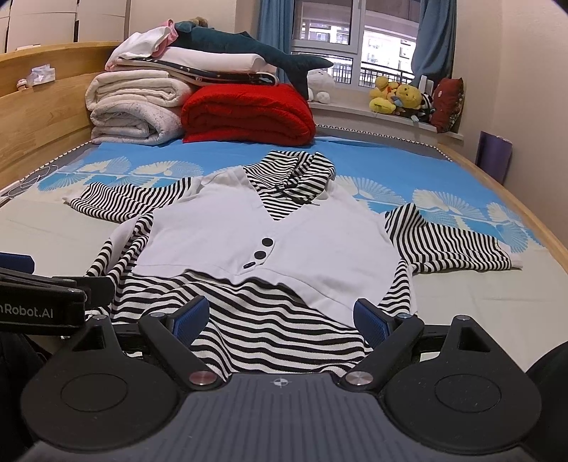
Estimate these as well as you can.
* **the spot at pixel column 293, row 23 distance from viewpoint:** 168.1 cm
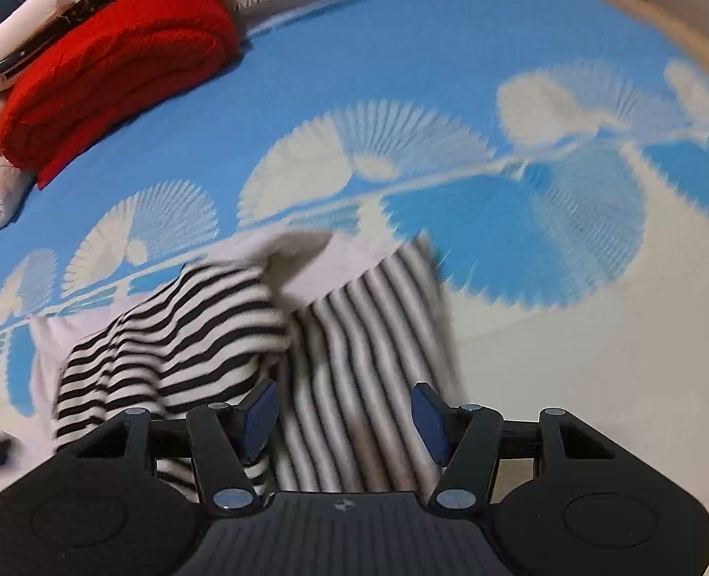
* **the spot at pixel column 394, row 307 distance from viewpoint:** 26.7 cm
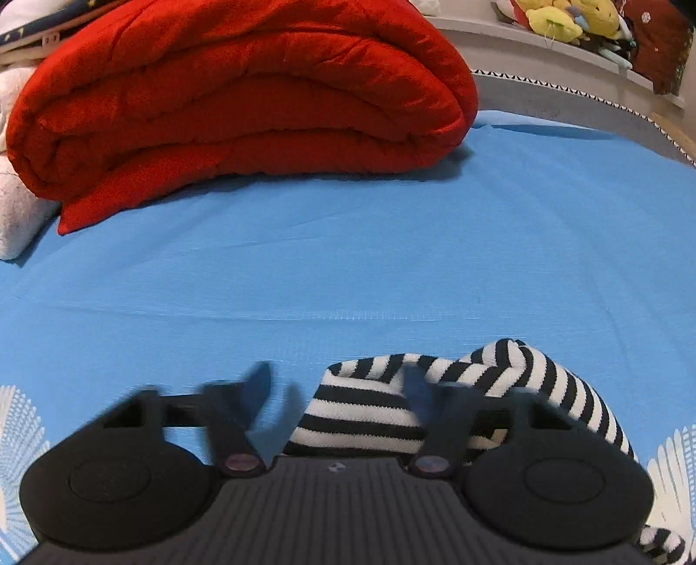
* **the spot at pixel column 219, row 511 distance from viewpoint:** 4.5 cm
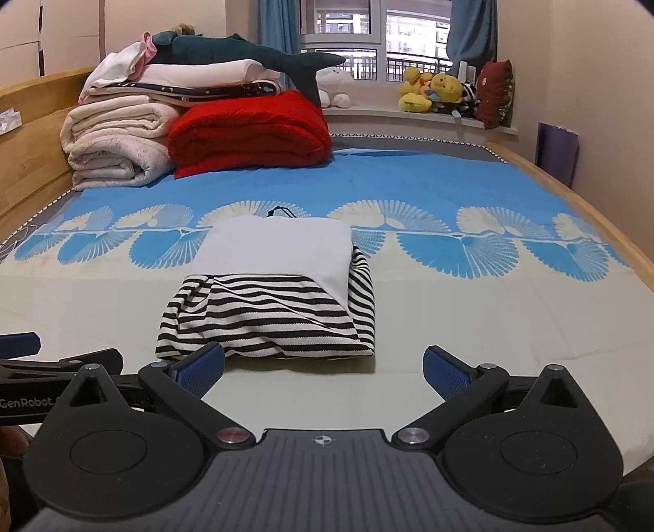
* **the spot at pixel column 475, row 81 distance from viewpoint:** 134.6 cm
